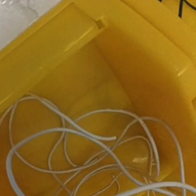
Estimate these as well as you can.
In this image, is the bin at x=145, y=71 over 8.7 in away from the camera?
No.
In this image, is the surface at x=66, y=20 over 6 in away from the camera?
No.
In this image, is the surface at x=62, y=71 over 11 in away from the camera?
No.
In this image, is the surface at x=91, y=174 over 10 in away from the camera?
No.
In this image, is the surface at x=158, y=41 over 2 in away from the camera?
Yes.
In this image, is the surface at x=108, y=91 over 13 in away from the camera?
No.
